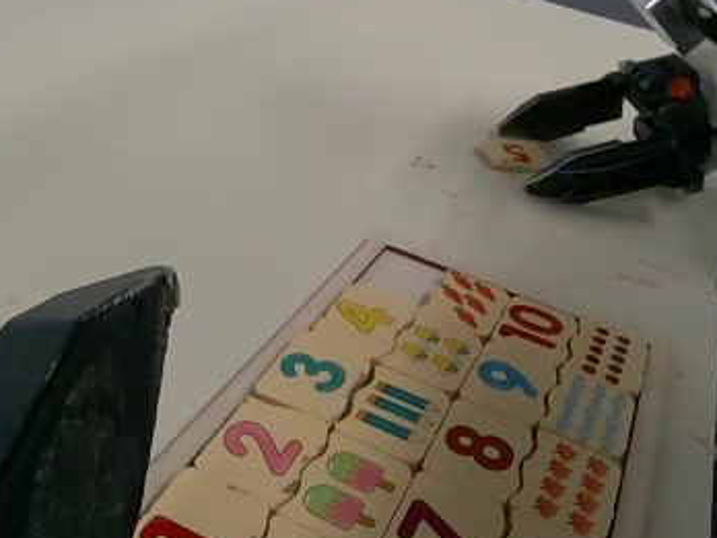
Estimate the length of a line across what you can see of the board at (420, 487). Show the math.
Actual size ≈ 14.0 cm
Edge pixels: (168, 447), (644, 524)
Apparent size = √((644 − 168)² + (524 − 447)²) = 482 px
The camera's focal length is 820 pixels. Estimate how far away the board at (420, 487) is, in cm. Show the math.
Depth = focal length × actual size ÷ apparent size = 820 × 14.0 ÷ 482 = 23.8 cm
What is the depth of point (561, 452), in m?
0.254
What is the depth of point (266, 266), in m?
0.317
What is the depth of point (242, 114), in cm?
43.7
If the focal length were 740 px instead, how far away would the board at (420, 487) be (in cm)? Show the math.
Depth = focal length × actual size ÷ apparent size = 740 × 14.0 ÷ 482 = 21.5 cm
